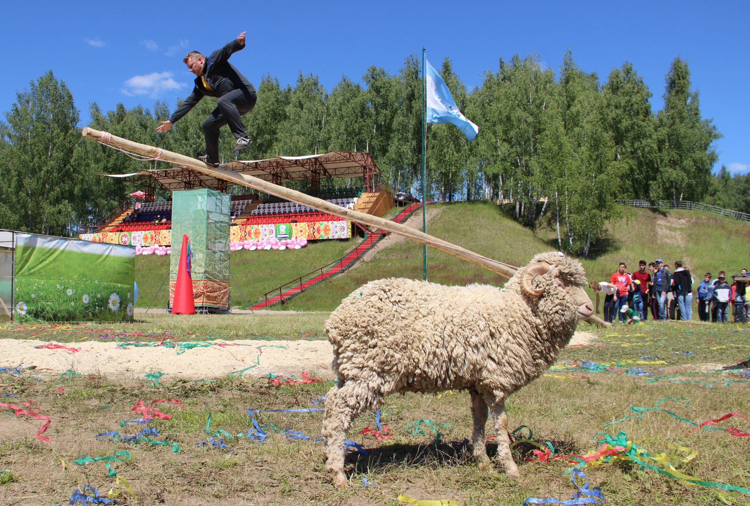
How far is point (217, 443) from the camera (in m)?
4.812
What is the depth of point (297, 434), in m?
5.160
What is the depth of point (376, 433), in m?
5.391
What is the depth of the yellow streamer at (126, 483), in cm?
357.0
